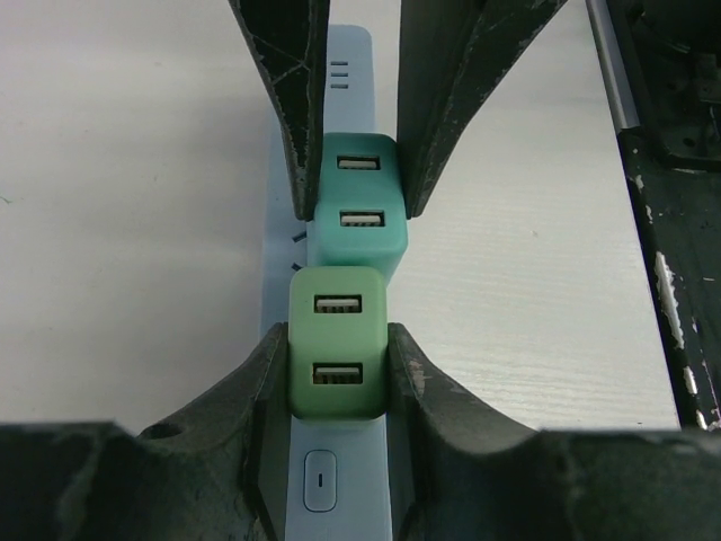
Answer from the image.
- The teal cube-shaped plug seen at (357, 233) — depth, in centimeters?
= 12.9
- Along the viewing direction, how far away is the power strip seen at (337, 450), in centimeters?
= 14.9
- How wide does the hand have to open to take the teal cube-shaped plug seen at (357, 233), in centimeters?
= 2.4
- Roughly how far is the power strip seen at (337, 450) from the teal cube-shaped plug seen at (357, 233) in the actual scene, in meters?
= 0.068
